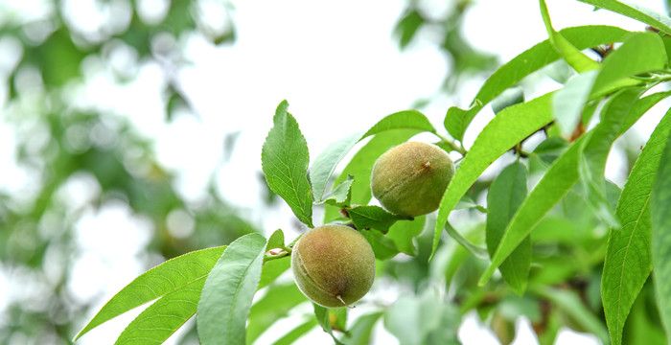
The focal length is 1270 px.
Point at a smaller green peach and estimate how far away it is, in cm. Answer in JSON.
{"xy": [411, 178], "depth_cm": 58.7}
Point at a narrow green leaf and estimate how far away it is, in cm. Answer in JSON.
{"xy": [527, 68], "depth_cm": 63.0}
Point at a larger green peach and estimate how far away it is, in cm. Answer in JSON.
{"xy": [334, 265], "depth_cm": 56.8}
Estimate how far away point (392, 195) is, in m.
0.595
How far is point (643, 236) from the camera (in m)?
0.560
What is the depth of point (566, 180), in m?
0.495
